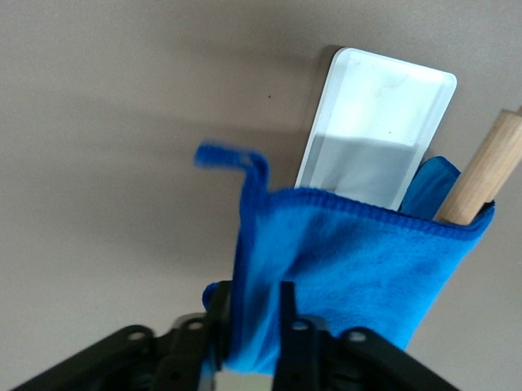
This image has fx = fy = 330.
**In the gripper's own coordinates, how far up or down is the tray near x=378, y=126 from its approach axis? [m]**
It's 0.104 m up in the gripper's frame.

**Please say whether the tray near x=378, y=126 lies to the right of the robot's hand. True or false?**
True

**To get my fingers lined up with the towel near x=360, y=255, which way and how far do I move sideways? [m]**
Should be 0.050 m right.

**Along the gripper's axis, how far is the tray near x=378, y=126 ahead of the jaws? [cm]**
Around 12.2 cm forward.

